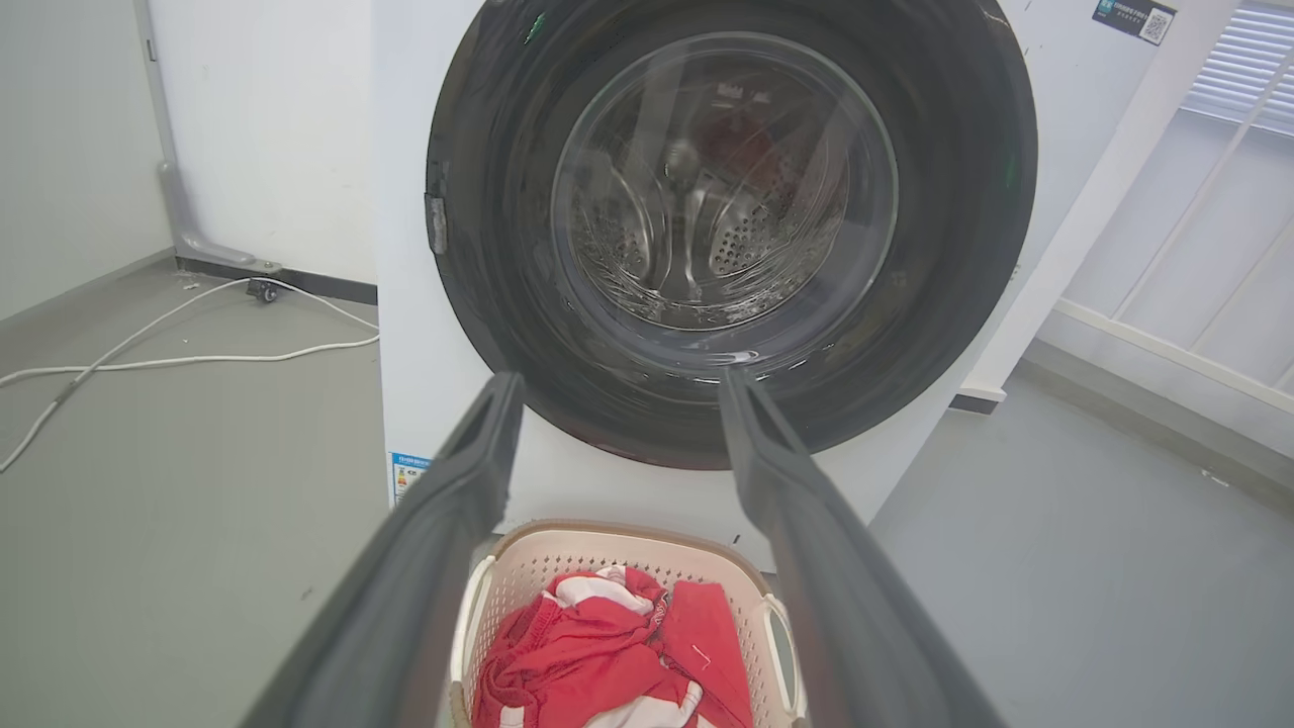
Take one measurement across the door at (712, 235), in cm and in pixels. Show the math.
Actual size ≈ 48.7 cm
Endpoints: (429, 235), (1024, 235)
Size in pixels = 1024 - 429 = 595 px
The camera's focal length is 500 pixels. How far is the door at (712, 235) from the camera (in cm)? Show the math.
Depth = focal length · actual size / size in pixels = 500 · 48.7 / 595 = 40.9 cm
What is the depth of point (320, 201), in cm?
101.7
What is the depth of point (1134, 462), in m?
1.223
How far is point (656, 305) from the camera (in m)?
0.530
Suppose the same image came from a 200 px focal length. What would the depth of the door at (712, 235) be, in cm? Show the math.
Depth = focal length · actual size / size in pixels = 200 · 48.7 / 595 = 16.4 cm
